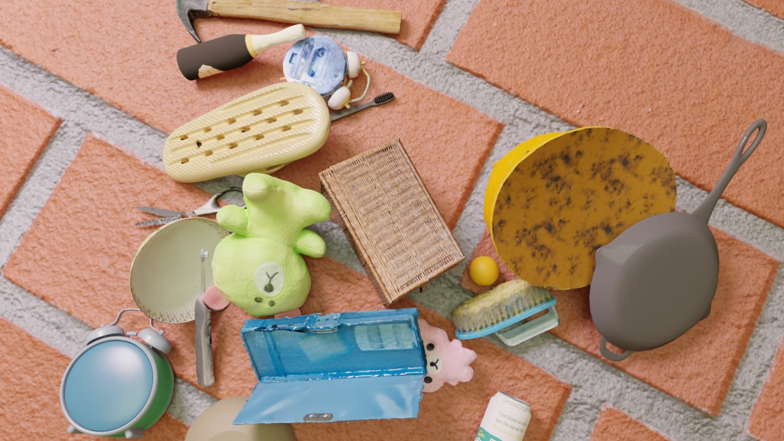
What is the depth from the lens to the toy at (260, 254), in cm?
72.9
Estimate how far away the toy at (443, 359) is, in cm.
73.5
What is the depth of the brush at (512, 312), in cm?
74.7
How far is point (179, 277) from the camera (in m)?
0.707
